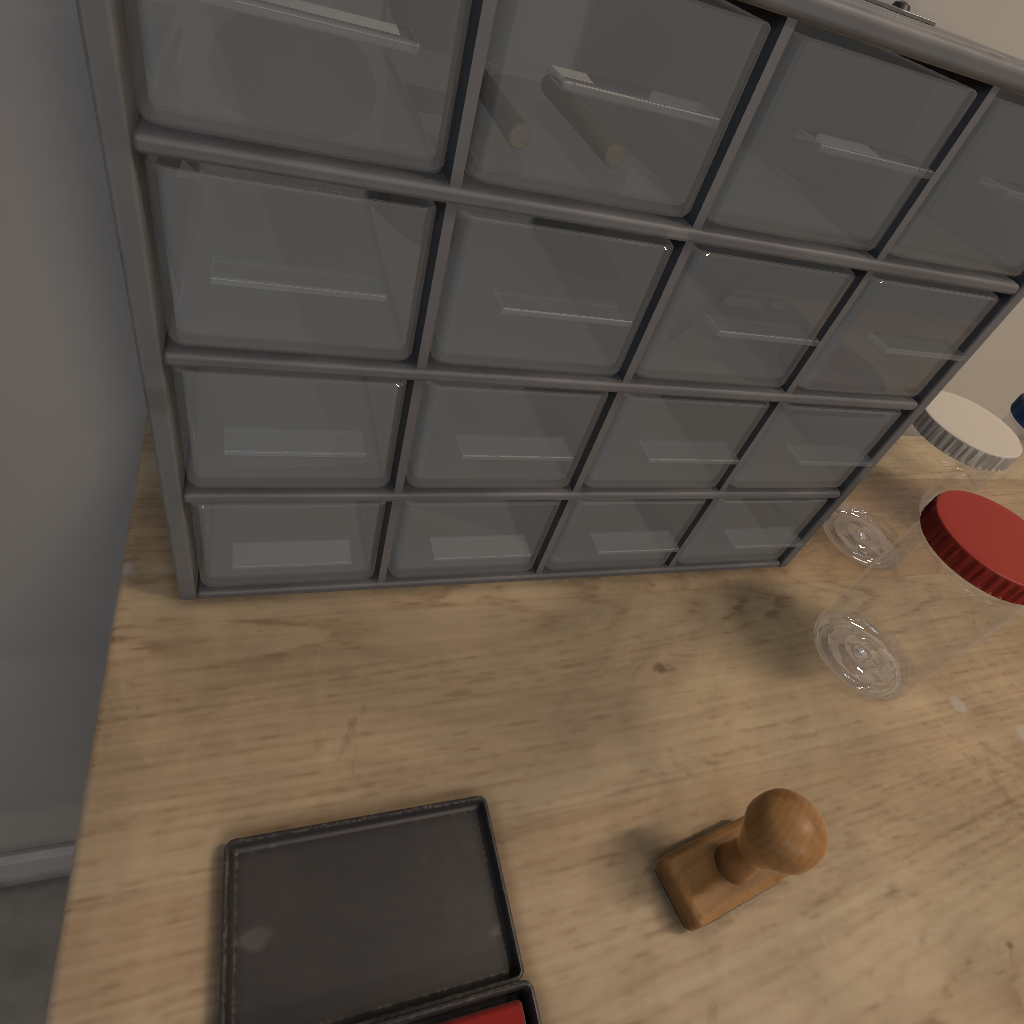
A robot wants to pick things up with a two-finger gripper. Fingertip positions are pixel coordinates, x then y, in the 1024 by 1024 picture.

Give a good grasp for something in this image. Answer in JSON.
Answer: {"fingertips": [[721, 785], [801, 913]]}

